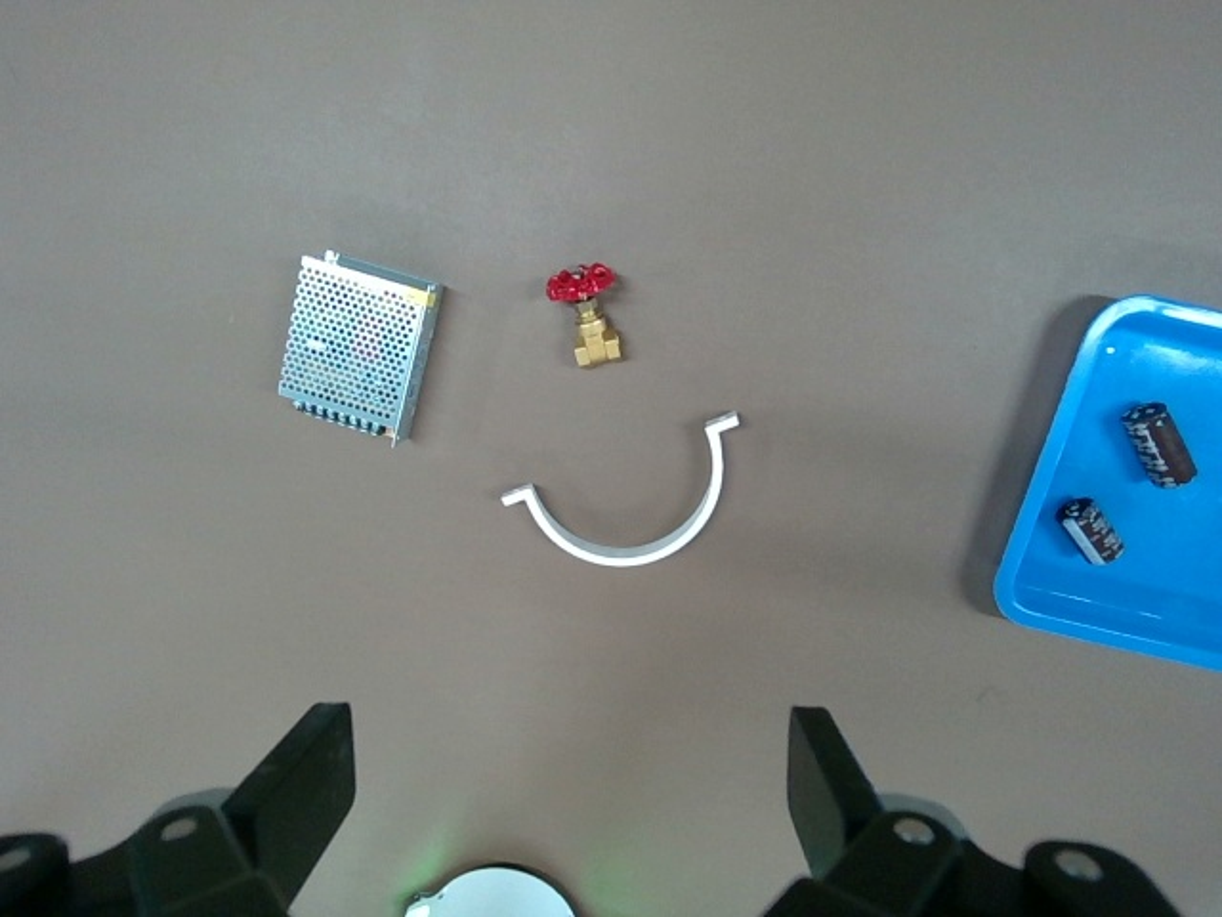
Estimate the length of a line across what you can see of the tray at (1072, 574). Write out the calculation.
True span: about 26.5 cm
Edge pixels: (1103, 645), (1181, 304)
Span in pixels = sqrt((1181 - 1103)^2 + (645 - 304)^2) = 350 px
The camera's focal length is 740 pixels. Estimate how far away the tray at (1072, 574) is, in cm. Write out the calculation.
Depth = focal length * true span / span in pixels = 740 * 26.5 / 350 = 56.0 cm
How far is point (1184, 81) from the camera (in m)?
0.52
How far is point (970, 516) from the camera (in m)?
0.60
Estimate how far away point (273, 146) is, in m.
0.57
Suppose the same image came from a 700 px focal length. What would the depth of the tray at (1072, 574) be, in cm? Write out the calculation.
Depth = focal length * true span / span in pixels = 700 * 26.5 / 350 = 53.0 cm
